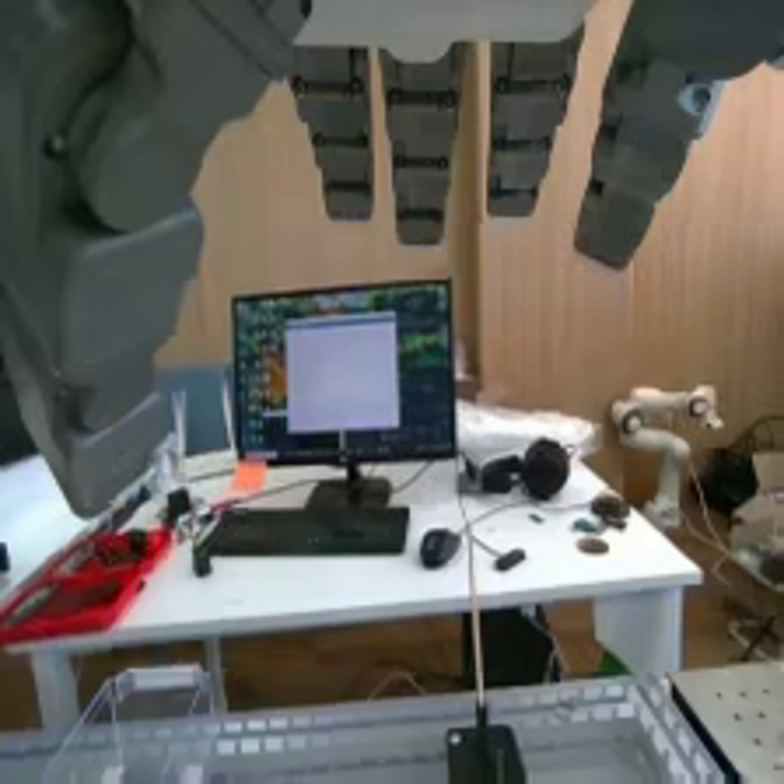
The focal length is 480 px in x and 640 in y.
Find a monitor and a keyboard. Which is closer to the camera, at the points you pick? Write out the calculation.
Monitor: at (362, 372), depth ~ 117.2 cm
Keyboard: at (239, 533), depth ~ 105.6 cm
Depths: 105.6 < 117.2
Answer: keyboard
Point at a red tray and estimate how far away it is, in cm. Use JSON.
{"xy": [78, 593], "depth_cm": 88.9}
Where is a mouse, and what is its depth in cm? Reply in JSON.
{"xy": [439, 544], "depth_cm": 92.0}
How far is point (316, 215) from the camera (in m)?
2.783
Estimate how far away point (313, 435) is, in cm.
118.8
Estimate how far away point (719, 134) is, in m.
2.672
